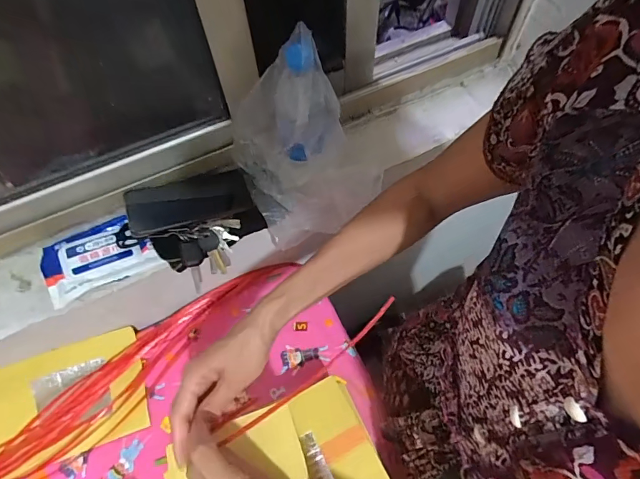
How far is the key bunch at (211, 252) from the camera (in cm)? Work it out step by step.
Edge pixels: (199, 224), (199, 294)
Physical size ≈ 10.1 cm
Size in pixels = 294 - 224 = 70 px
Focal length ≈ 420 px
Distance = focal length × physical size / size in pixels = 420 × 10.1 / 70 = 60.6 cm
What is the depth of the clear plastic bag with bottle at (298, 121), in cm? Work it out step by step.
Edge pixels: (301, 22), (279, 248)
Physical size ≈ 30.4 cm
Size in pixels = √((301 - 279)² + (248 - 22)²) = 227 px
Distance = focal length × physical size / size in pixels = 420 × 30.4 / 227 = 56.2 cm
